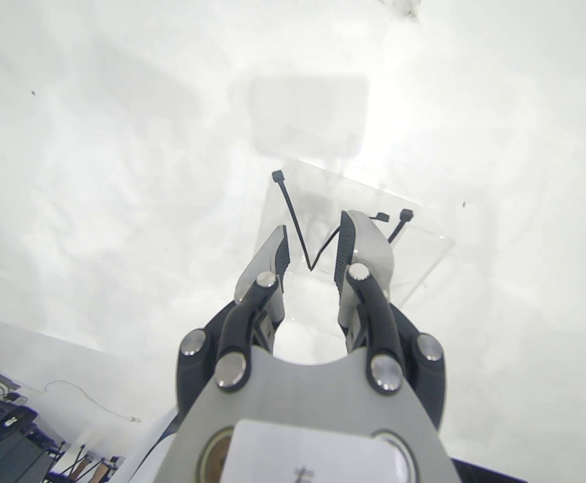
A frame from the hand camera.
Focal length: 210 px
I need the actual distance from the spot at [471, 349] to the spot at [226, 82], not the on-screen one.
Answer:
11.1 inches
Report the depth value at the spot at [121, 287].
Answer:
8.5 inches
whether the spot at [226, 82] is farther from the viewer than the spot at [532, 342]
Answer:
no
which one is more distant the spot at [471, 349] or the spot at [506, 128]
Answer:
the spot at [471, 349]
